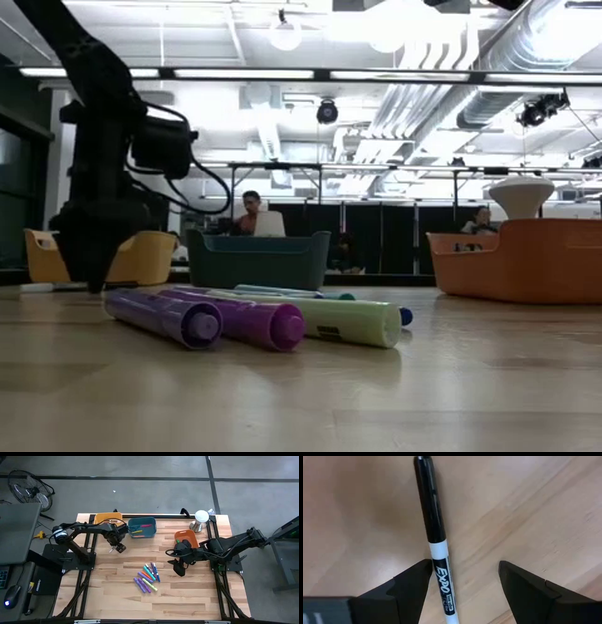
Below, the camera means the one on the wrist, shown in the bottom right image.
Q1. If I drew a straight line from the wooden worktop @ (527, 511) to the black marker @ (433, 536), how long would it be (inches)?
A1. I get 2 in.

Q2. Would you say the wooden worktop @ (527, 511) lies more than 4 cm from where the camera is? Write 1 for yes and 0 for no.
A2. 1

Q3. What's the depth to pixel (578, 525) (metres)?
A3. The depth is 0.07 m.

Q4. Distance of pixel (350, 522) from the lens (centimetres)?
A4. About 7 cm from the camera.

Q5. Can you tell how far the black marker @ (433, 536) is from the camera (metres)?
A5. Roughly 0.07 m.

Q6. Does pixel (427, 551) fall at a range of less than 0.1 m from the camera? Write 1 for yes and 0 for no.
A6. 1

